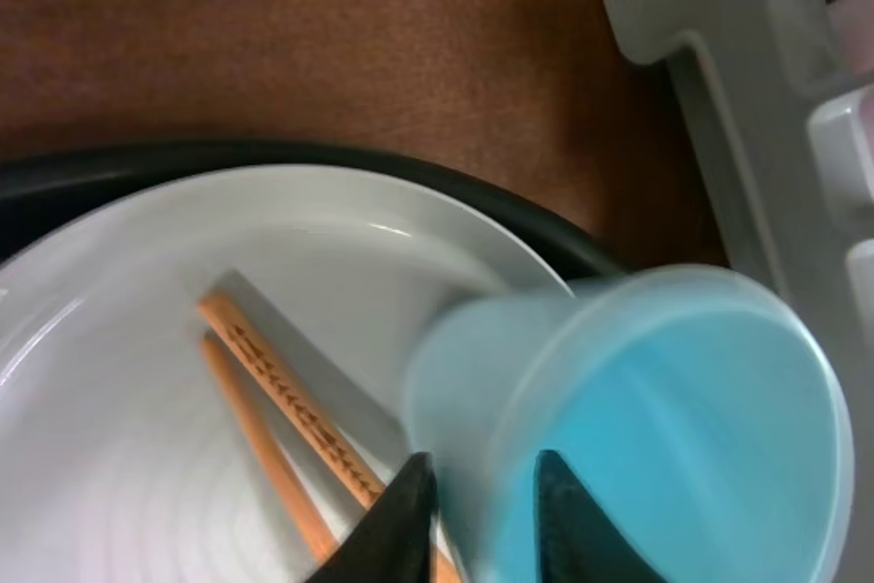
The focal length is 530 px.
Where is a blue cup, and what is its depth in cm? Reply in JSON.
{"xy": [656, 374], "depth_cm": 11.8}
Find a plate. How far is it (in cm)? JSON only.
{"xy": [123, 494], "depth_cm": 13.4}
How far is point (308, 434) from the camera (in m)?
0.15
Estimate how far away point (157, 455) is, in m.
0.14
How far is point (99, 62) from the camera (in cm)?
14.3
